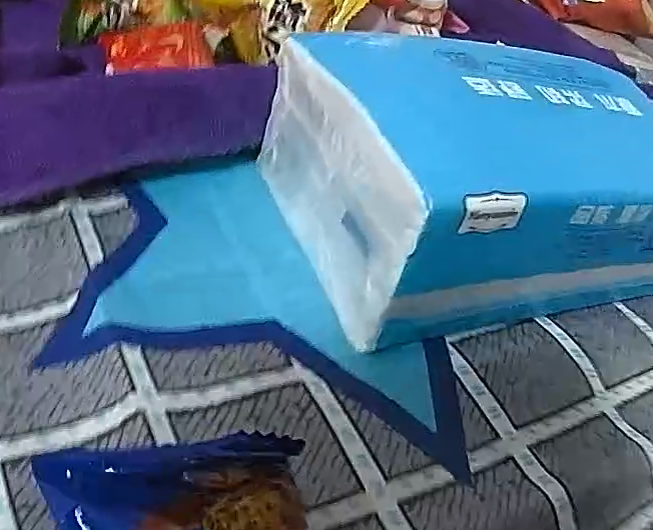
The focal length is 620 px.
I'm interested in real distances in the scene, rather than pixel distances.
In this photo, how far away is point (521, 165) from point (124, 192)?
0.121 meters

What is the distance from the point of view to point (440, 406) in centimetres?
15.7

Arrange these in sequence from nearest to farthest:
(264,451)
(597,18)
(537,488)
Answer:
(264,451), (537,488), (597,18)

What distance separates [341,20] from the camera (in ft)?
0.799

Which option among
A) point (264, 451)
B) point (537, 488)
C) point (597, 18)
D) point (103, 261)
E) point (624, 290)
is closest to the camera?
point (264, 451)

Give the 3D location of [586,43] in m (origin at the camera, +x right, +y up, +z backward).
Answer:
(0.160, 0.140, -0.336)

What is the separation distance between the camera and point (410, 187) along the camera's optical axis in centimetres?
13.4

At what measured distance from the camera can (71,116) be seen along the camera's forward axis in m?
0.171

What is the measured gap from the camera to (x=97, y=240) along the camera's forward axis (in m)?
0.174

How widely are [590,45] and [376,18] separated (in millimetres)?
157

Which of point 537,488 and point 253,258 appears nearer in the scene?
point 537,488

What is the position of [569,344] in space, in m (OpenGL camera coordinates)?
(0.078, -0.022, -0.186)

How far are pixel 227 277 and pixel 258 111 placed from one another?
0.062m

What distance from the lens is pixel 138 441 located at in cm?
12.8

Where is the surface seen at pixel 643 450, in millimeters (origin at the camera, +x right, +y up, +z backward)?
(97, -49, -161)

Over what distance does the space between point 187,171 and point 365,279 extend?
0.271 feet

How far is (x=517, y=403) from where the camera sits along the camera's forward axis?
6.45 inches

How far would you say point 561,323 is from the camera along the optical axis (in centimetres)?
19.2

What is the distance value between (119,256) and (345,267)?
64 millimetres

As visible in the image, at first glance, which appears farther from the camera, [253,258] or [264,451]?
[253,258]

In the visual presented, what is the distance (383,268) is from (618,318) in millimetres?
107

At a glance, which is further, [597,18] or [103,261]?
[597,18]

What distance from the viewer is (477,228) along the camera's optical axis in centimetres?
14.0
